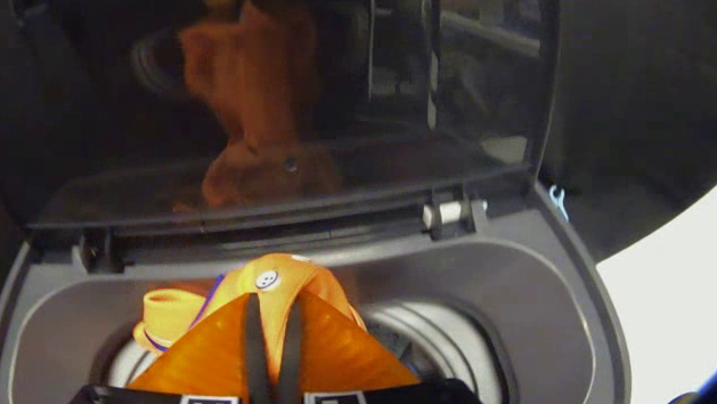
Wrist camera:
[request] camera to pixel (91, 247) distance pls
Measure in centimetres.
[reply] Maybe 21.0 centimetres.
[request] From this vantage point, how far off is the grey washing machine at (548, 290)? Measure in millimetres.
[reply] I'd say 212 millimetres.
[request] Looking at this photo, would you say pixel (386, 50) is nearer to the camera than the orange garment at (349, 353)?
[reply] No.
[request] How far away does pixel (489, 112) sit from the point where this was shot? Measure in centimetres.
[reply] It's 22.1 centimetres away.
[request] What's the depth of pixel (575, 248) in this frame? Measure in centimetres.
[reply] Somewhere near 20.9 centimetres.
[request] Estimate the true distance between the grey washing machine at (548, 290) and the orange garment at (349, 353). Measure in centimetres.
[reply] Roughly 16.8 centimetres in a straight line.
